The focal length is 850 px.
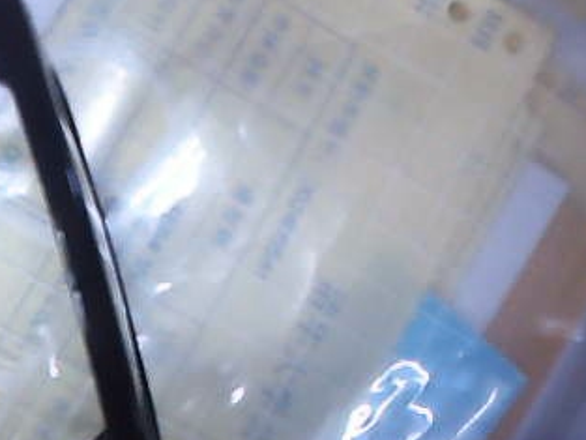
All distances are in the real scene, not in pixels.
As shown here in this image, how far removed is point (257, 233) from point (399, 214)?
0.03 metres

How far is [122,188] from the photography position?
151 millimetres

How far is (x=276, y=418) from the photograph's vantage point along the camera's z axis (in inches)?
6.12

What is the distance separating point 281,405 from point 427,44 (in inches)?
2.90

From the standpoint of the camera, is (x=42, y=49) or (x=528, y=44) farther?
(x=528, y=44)

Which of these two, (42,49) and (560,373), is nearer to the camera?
(42,49)

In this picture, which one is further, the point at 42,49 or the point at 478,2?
the point at 478,2

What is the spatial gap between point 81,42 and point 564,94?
0.09 metres

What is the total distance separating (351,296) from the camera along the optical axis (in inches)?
6.28

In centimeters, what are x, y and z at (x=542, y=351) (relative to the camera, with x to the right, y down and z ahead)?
(4.8, 2.5, 16.9)

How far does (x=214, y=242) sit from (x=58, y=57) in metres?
0.04

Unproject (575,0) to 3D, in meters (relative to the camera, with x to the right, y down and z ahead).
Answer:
(0.051, -0.040, 0.157)

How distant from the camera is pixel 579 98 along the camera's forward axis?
0.17m

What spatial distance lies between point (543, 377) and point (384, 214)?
0.04m

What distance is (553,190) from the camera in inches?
6.72

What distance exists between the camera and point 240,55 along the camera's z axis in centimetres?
15.7

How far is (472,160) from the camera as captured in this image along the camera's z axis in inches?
6.55

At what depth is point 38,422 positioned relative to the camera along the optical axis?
14.6 centimetres

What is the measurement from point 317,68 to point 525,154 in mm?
44

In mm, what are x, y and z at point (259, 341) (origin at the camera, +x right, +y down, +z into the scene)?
(-6, 22, 155)

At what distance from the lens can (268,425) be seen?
0.15 meters
